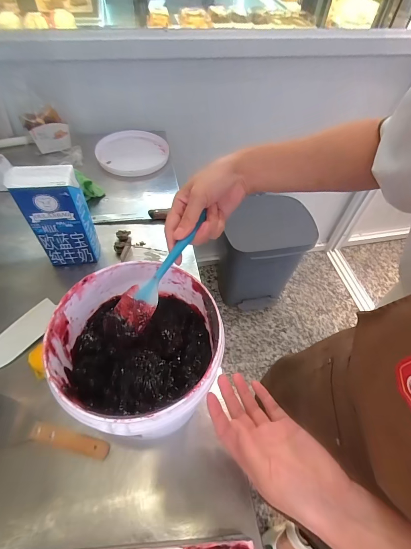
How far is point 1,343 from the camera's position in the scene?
516 millimetres

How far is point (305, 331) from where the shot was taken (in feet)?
4.698

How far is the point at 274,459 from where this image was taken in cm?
28.7

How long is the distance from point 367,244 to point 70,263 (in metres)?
1.705

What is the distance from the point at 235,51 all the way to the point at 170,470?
991 millimetres

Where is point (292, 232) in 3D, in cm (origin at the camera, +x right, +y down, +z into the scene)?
(32.2, -15.7, 110.3)

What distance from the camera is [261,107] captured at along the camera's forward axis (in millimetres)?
1095

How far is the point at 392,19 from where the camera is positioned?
1010 millimetres

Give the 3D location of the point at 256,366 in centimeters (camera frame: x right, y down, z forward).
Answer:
(22.5, 40.9, 132.1)

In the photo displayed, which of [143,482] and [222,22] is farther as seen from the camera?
[222,22]

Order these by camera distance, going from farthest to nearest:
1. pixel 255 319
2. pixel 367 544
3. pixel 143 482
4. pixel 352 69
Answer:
pixel 255 319 > pixel 352 69 > pixel 143 482 > pixel 367 544

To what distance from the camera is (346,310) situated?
1519mm

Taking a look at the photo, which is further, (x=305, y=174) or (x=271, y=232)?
(x=271, y=232)

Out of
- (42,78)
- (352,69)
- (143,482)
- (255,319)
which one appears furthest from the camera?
(255,319)

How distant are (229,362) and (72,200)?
1028mm

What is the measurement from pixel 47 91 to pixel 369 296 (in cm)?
163.5

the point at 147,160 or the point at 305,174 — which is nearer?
the point at 305,174

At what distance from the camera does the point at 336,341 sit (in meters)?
0.444

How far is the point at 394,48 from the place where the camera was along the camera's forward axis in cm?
92.3

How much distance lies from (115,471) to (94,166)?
74.1 cm

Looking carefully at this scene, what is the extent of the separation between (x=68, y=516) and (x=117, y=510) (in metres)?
0.062

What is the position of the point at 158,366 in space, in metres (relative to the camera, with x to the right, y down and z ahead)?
(-0.061, 0.121, 0.391)

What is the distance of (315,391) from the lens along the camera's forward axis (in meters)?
0.417
